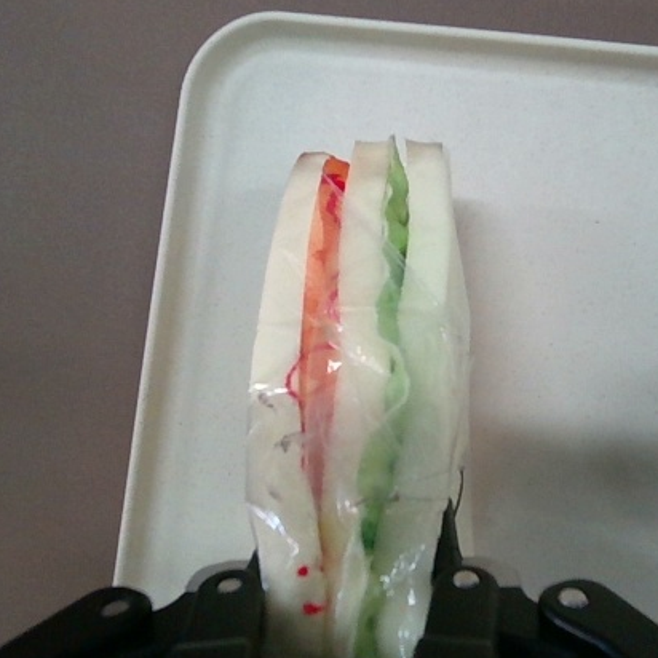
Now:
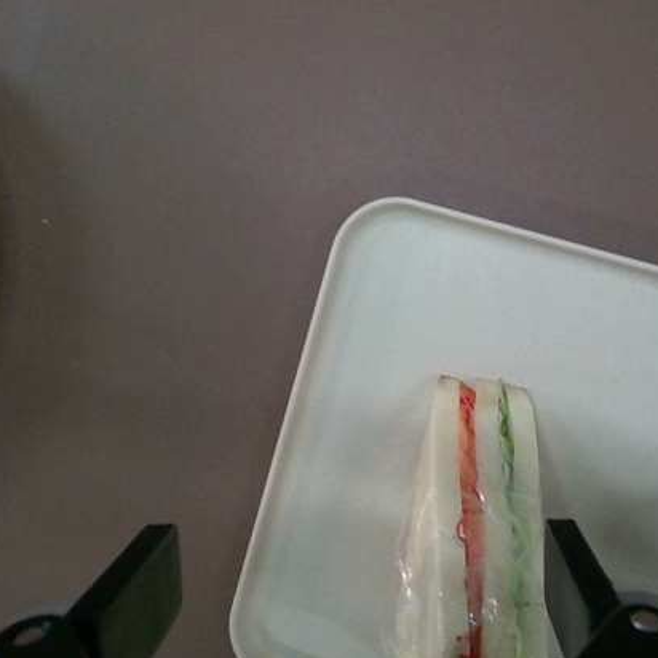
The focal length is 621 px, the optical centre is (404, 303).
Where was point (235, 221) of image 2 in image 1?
[58, 92]
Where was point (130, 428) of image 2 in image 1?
out of view
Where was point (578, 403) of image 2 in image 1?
[550, 260]
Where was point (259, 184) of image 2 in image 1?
[84, 38]
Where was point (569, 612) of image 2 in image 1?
on the gripper
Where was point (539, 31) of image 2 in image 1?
out of view
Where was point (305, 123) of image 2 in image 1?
out of view
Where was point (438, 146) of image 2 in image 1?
out of view
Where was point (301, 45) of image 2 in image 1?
out of view
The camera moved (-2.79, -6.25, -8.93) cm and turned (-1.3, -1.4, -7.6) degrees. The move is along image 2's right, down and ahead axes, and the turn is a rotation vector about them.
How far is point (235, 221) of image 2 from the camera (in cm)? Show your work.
Match in image 1: (58, 92)
Lens distortion: small
Corrected for the turn = (58, 92) rotated by (1.3, 1.4, 7.6) degrees = (106, 36)
Shift in y = 36 − 221 = -185 px
Pixels from centre = 36 − 303 = -267 px
Depth = (focal length × move down − pixels from centre × move ahead) / shift = (621 × (-6.25) − (-267) × (-8.93)) / (-185) = (-3881.25 − 2384.31) / (-185) = -6265.56 / (-185) = 33.9 cm
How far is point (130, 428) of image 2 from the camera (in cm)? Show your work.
Match in image 1: out of view, so can't triangulate
Depth by eye ≈ 34.4 cm
